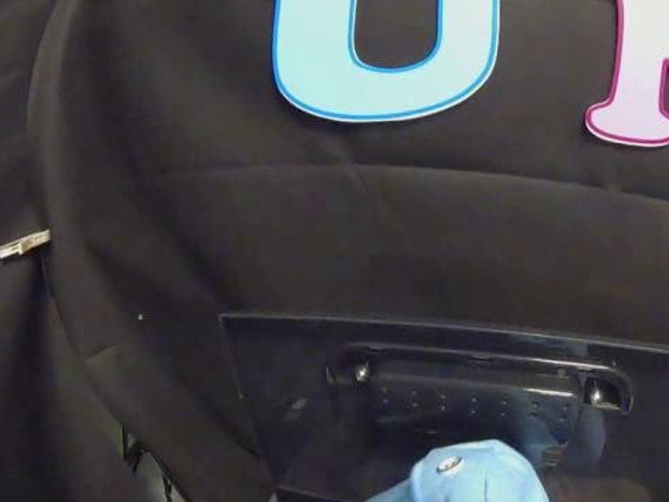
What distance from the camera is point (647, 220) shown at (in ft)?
1.510

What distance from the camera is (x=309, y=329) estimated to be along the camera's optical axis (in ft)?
0.919

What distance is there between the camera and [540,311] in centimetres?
54.7

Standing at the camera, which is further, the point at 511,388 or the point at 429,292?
the point at 429,292

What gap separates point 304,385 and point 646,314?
1.570ft

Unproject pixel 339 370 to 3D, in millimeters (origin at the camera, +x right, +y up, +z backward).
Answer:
(2, -87, -282)

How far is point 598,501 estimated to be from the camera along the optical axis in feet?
0.821

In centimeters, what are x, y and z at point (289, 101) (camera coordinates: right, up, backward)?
(-7.1, 22.6, -56.3)

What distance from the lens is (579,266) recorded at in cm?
50.9

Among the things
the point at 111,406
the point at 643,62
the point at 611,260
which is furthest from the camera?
the point at 111,406

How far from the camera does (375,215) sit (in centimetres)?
57.9

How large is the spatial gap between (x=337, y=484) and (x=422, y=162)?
0.417m

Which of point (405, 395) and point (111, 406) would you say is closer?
point (405, 395)

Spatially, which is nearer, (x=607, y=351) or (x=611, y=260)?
(x=607, y=351)

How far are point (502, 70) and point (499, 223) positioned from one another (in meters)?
0.221

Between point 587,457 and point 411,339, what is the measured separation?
0.161 m

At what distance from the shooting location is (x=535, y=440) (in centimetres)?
24.5

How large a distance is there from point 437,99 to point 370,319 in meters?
0.364

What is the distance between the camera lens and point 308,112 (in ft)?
1.838

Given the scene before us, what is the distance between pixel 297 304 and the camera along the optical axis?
2.188ft

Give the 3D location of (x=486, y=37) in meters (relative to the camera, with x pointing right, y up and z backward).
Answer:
(0.150, 0.302, -0.462)

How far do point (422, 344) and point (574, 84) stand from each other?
1.358 ft

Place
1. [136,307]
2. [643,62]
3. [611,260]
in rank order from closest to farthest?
[643,62]
[611,260]
[136,307]
